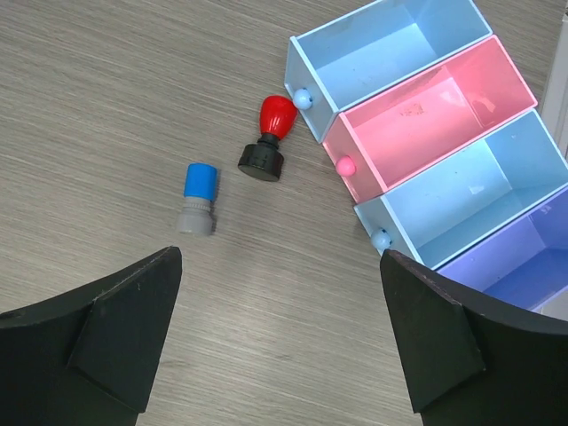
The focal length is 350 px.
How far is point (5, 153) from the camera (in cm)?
32.4
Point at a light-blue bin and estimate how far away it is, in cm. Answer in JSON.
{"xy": [437, 215], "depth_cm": 35.9}
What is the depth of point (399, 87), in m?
0.298
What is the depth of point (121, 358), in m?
0.095
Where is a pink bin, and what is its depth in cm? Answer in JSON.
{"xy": [395, 135], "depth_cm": 35.9}
